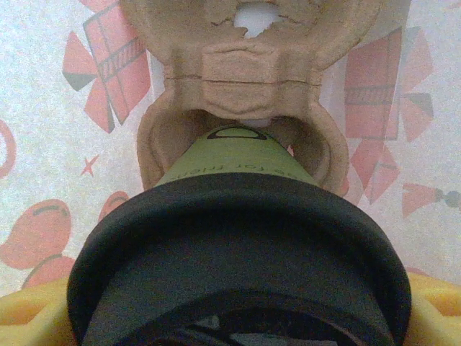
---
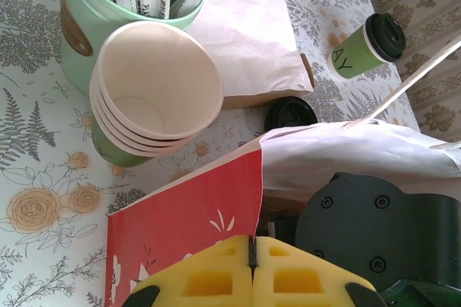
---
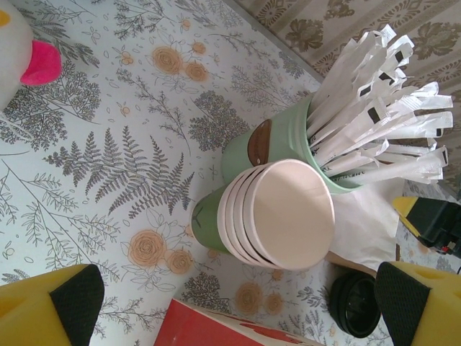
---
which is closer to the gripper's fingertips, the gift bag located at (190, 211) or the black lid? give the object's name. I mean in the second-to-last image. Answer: The gift bag
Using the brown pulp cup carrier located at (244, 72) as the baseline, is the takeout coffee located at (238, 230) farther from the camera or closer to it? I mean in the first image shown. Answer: Closer
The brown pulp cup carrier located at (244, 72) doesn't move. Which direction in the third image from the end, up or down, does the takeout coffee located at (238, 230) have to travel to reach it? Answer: Up
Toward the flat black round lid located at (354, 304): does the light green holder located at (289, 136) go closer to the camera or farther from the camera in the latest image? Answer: Farther
